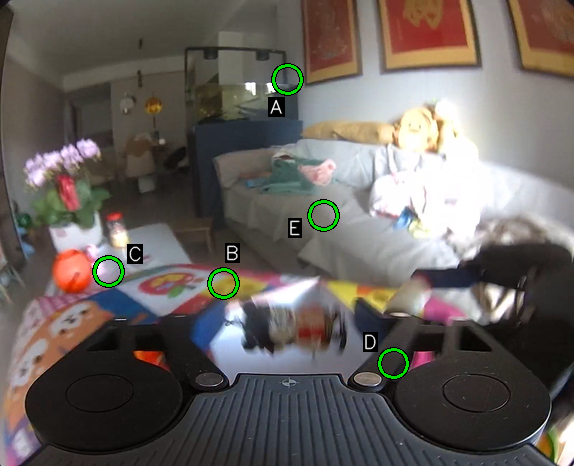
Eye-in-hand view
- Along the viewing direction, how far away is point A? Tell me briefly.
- Roughly 2357 millimeters.
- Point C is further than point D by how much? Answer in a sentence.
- It's 755 millimeters deeper.
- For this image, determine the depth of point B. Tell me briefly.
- About 532 millimeters from the camera.
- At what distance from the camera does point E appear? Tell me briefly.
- Maybe 1159 millimeters.
